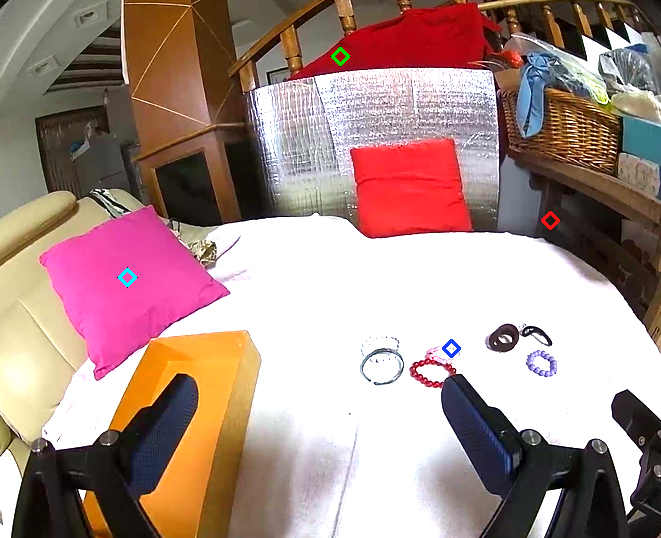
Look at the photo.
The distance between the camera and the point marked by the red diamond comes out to 39.2 in.
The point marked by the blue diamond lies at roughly 16.0 in from the camera.
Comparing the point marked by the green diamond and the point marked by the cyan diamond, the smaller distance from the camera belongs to the point marked by the cyan diamond.
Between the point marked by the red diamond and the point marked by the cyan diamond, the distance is 60.5 in.
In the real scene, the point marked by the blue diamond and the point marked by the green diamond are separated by 43.4 in, point to point.
